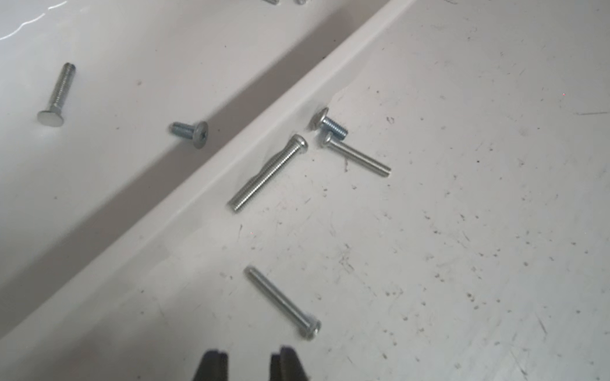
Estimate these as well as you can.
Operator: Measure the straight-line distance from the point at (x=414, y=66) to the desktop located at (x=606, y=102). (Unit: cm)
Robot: 9.9 centimeters.
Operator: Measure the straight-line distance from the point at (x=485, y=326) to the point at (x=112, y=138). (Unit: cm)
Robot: 17.2 centimeters.
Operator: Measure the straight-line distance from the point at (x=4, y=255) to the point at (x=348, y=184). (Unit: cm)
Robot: 14.6 centimeters.
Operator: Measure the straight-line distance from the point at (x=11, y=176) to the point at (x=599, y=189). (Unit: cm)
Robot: 26.5 centimeters.
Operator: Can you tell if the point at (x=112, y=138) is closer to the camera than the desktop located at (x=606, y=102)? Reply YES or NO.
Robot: YES.
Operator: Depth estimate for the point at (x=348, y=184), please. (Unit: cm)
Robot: 18.2 centimeters.
